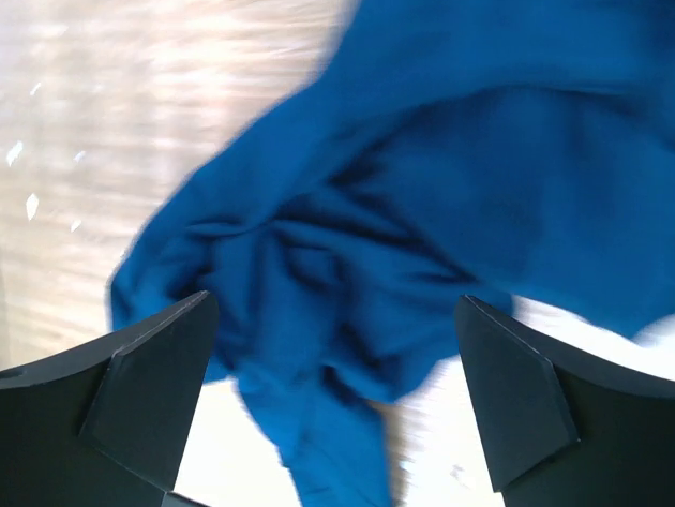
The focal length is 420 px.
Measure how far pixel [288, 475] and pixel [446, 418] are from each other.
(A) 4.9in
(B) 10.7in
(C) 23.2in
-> A
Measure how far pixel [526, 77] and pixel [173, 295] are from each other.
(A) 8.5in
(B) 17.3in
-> A
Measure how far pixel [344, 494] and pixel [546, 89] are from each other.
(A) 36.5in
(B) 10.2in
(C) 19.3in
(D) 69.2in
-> B
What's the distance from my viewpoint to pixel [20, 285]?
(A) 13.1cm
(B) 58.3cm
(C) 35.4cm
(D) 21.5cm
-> C
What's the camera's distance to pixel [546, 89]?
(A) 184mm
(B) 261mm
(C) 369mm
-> A
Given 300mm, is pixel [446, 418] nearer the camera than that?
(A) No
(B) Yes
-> B
